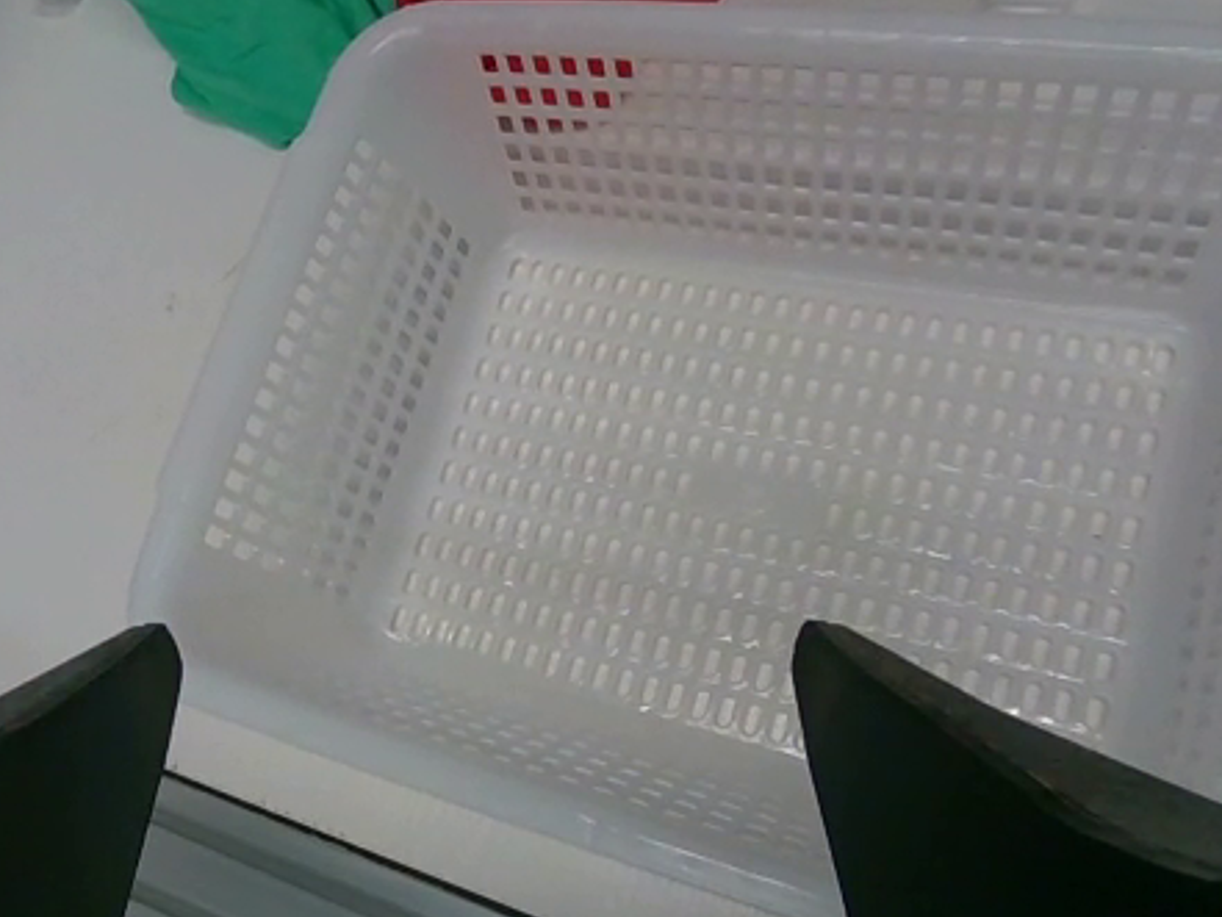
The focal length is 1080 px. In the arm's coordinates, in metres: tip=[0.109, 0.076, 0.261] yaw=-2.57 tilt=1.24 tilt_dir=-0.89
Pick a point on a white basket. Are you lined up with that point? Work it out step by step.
White basket: pixel (658, 336)
Spot straight below the gripper: (681, 780)
Gap right in the picture ~ -0.009 m
Gap up in the picture ~ 0.182 m
Picture right, in the arm's axes = (cos(yaw), sin(yaw)) = (cos(-2.57), sin(-2.57)) = (-0.841, -0.541)
Picture up, in the arm's axes = (-sin(yaw), cos(yaw)) = (0.541, -0.841)
Move = gap right * picture right + gap up * picture up = -0.009 * (-0.841, -0.541) + 0.182 * (0.541, -0.841) = (0.106, -0.148) m
Target = tip + move = (0.109, 0.076) + (0.106, -0.148) = (0.215, -0.072) m
Distance to move = sqrt(0.106**2 + (-0.148)**2) = 0.182 m
Lined up (within 0.02 m)? 0.182 >= 0.02, so no
